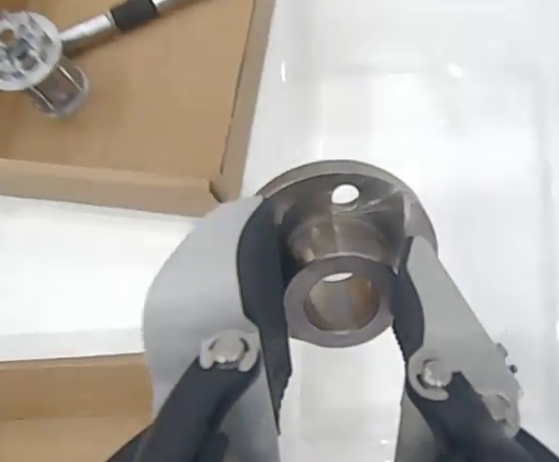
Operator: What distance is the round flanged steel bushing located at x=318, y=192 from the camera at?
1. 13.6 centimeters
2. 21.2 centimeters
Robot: 1
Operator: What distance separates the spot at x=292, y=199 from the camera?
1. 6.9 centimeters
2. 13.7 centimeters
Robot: 2
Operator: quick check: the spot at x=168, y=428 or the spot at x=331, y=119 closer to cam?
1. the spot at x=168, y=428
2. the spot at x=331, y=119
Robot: 1
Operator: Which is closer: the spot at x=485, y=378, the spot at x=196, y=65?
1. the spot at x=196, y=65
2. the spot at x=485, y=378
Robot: 2
